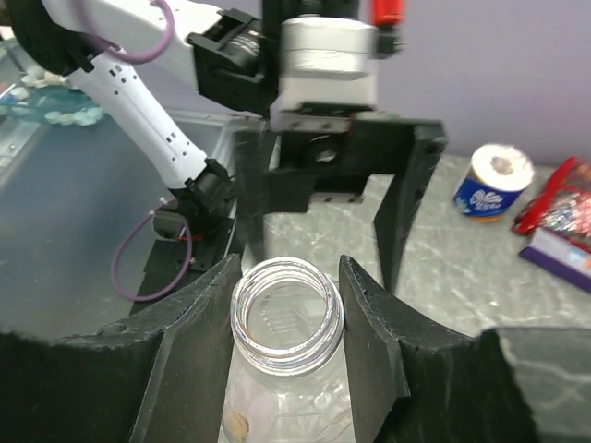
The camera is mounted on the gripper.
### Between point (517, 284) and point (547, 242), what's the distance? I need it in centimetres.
9.1 cm.

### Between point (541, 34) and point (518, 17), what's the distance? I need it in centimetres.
5.3 cm.

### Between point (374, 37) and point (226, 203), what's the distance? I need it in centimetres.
46.6 cm.

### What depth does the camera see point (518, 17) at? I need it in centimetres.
56.9 cm.

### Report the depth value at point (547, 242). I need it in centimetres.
62.3 cm.

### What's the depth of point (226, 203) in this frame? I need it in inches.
24.2 in.

